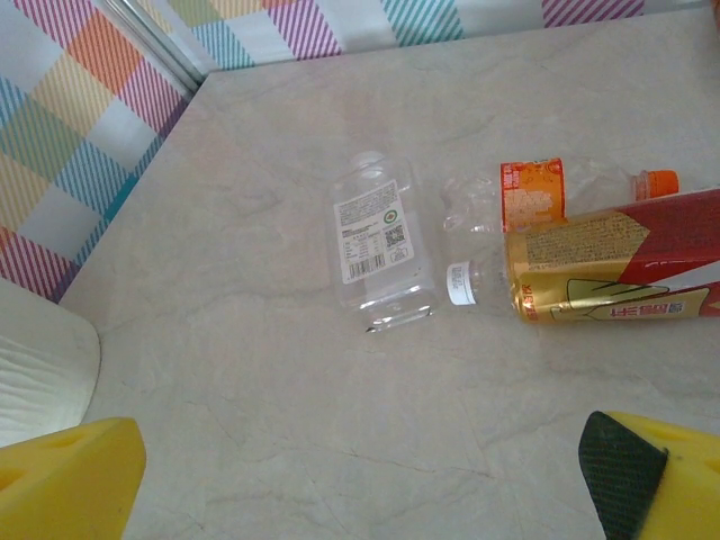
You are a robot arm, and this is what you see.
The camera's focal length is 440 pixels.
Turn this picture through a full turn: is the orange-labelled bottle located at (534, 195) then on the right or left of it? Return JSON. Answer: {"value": "right"}
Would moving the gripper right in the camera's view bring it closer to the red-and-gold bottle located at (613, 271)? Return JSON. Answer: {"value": "yes"}
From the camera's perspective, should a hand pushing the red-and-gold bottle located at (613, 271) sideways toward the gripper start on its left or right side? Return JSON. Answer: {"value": "right"}
